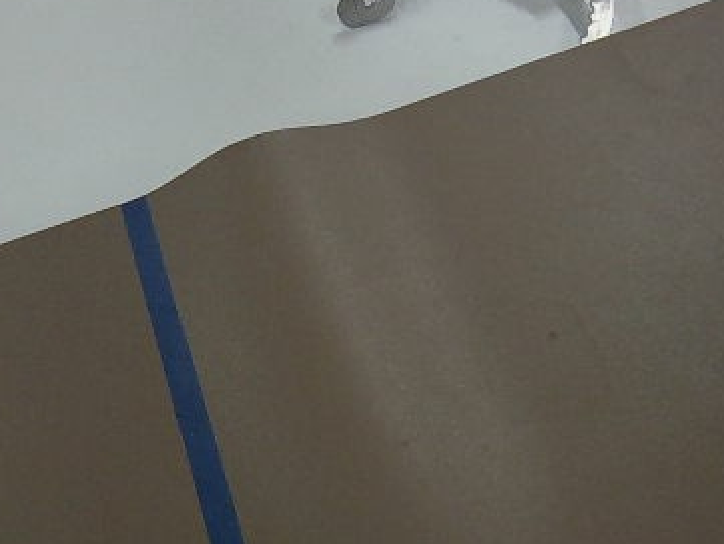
distance from the spot at pixel [628, 318] to the spot at pixel [233, 326] in inches? -> About 5.3 in apart.
What's the distance to the spot at pixel [233, 326] from the camera position in inches? -> Somewhere near 12.9 in.
Give the depth of the spot at pixel [628, 318] relative to the camera. (Unit: inches) -> Roughly 12.1 in.
What distance is there between the spot at pixel [263, 205] and the spot at pixel [462, 107] in inches? -> My estimate is 3.4 in.
What distance is the spot at pixel [368, 412] from the camera at in inches? -> The camera is 11.9 in from the spot at pixel [368, 412].
